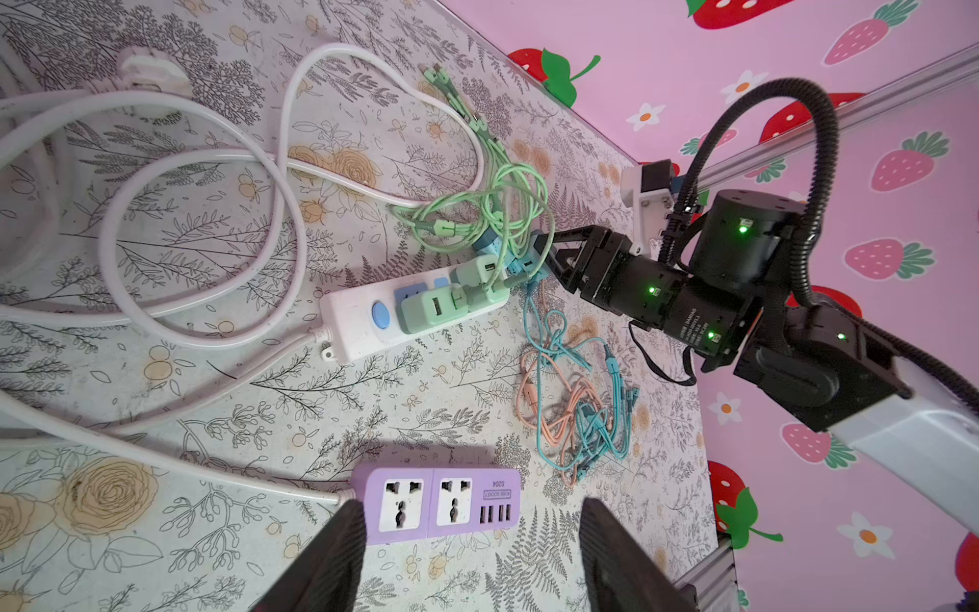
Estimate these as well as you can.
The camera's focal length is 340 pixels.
How far sideways must you move the gripper to be aligned with the round blue button? [centimeters] Answer in a sentence.
=> It's 7.7 centimeters left.
how much further forward from fingertips to the round blue button
[centimeters] Tell me briefly.
=> Around 17.8 centimeters forward.
